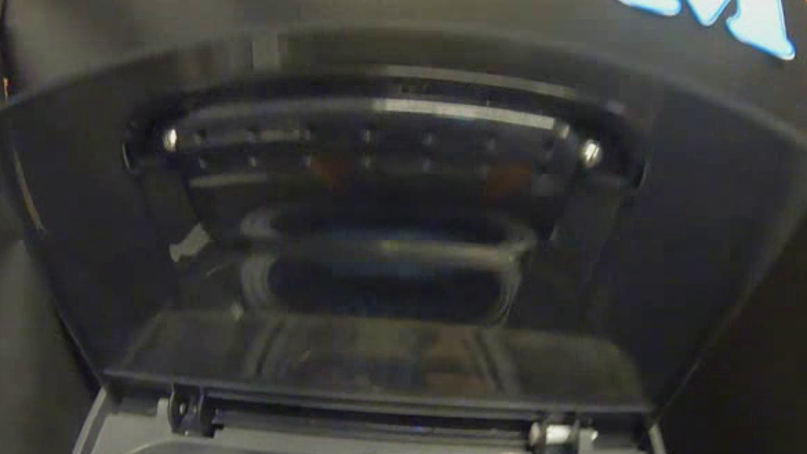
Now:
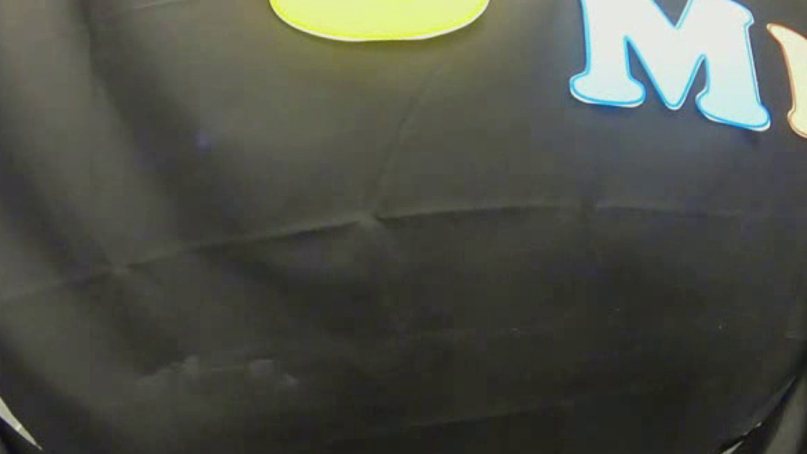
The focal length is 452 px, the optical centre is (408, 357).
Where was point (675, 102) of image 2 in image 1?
[707, 19]
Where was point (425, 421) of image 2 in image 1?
hidden
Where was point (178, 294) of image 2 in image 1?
hidden
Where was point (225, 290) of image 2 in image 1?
hidden
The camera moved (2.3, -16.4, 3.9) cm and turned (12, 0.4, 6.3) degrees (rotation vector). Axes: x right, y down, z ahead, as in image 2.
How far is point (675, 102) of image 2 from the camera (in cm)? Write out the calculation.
In image 1: (707, 19)
Lens distortion: too large to triangulate
Estimated depth ≈ 48.2 cm
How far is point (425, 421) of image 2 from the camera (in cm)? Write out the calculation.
In image 1: hidden, so can't triangulate
Estimated depth ≈ 70.9 cm
